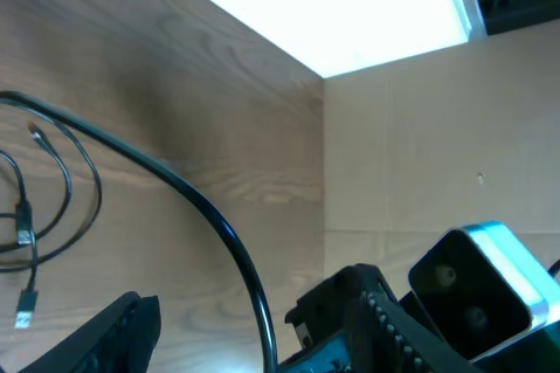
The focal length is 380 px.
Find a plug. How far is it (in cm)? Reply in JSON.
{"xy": [29, 295], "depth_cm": 41.3}
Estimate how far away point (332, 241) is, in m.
0.973
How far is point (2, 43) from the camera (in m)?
0.408
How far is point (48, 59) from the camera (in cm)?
44.7
